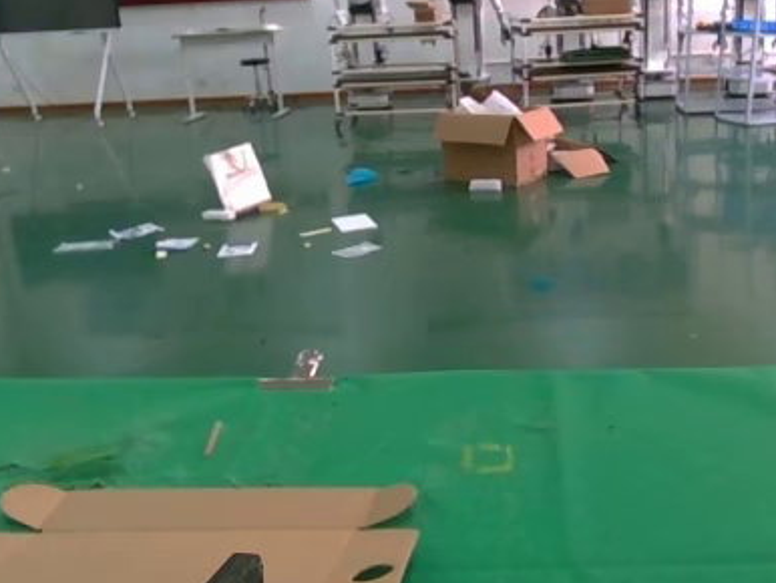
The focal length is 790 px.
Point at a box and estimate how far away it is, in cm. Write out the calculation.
Position in the image: (485, 145)
Opposite edges: (443, 149), (548, 147)
Size in pixels = √((548 − 443)² + (149 − 147)²) = 105 px
Actual size ≈ 58.7 cm
Depth = focal length × actual size / size in pixels = 790 × 58.7 / 105 = 441.6 cm
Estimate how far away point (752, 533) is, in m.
0.528
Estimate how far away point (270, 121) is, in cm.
664.1
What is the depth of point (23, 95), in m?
6.942
